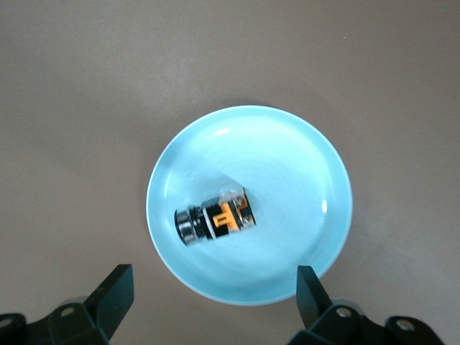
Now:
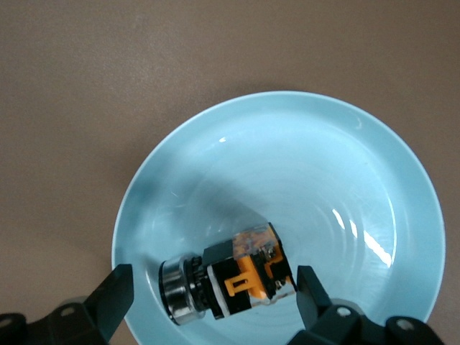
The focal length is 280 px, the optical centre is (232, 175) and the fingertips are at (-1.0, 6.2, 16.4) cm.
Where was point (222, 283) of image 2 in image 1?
[211, 219]
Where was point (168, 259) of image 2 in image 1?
[179, 208]
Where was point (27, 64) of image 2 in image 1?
[93, 87]
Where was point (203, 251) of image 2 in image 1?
[200, 204]
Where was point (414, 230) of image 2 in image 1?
[336, 190]
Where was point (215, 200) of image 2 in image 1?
[209, 172]
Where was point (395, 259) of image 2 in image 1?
[326, 206]
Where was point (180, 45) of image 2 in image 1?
[187, 75]
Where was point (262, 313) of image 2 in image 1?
[235, 237]
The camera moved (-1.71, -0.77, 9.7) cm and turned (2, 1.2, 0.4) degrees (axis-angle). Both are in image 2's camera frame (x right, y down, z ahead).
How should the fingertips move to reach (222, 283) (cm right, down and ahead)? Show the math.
In image 1: (211, 219)
Lens distortion: small
Corrected for the turn = (211, 219) rotated by (-2, -1.2, -0.4) degrees = (205, 229)
Disparity in y = 229 - 283 = -54 px
Pixels from centre = 229 - 175 = 54 px
Depth = (focal length * move down - pixels from centre * move ahead) / disparity = (280 * (-0.77) - 54 * 9.7) / (-54) = (-215.6 - 523.8) / (-54) = -739.4 / (-54) = 13.7 cm
Right of the camera = (x - centre x) * depth / focal length = (222 - 232) * 13.7 / 280 = -0.5 cm
Down from the camera = (y - centre y) * depth / focal length = (283 - 175) * 13.7 / 280 = 5.3 cm
From the fingertips = (right, down, depth) - fingertips = (-0.5, 5.3, 13.7) - (-1.0, 6.2, 16.4) = (0.5, -0.9, -2.7) cm
Would the fingertips close on that exact spot? maybe
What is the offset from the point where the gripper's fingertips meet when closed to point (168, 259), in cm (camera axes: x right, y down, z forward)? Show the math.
In image 1: (179, 208)
Lens distortion: small
Corrected for the turn = (179, 208) rotated by (-2, -1.2, -0.4) degrees = (173, 219)
Disparity in y = 219 - 259 = -40 px
Pixels from centre = 219 - 175 = 44 px
Depth = (focal length * move down - pixels from centre * move ahead) / disparity = (280 * (-0.77) - 44 * 9.7) / (-40) = (-215.6 - 426.8) / (-40) = -642.4 / (-40) = 16.1 cm
Right of the camera = (x - centre x) * depth / focal length = (168 - 232) * 16.1 / 280 = -3.7 cm
Down from the camera = (y - centre y) * depth / focal length = (259 - 175) * 16.1 / 280 = 4.8 cm
From the fingertips = (right, down, depth) - fingertips = (-3.7, 4.8, 16.1) - (-1.0, 6.2, 16.4) = (-2.7, -1.4, -0.3) cm
Would the fingertips close on that exact spot? maybe
